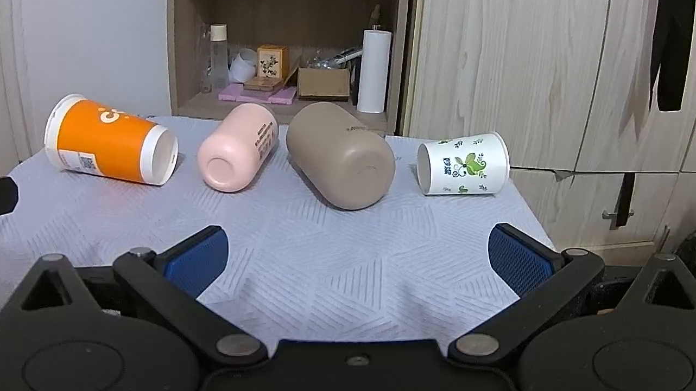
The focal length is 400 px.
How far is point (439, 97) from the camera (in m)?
0.751
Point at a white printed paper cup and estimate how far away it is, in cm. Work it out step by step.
Pixel: (468, 164)
Edges: (417, 174), (508, 160)
Apparent size = √((508 − 417)² + (174 − 160)²) = 92 px
Actual size ≈ 9.6 cm
Depth = focal length × actual size ÷ apparent size = 400 × 9.6 ÷ 92 = 41.7 cm
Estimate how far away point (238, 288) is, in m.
0.263
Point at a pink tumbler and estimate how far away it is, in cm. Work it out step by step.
Pixel: (230, 156)
Edges: (214, 131), (262, 163)
Apparent size = √((262 − 214)² + (163 − 131)²) = 58 px
Actual size ≈ 5.7 cm
Depth = focal length × actual size ÷ apparent size = 400 × 5.7 ÷ 58 = 39.3 cm
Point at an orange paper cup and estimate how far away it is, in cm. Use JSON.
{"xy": [91, 137], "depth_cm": 34.1}
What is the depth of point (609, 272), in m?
0.080
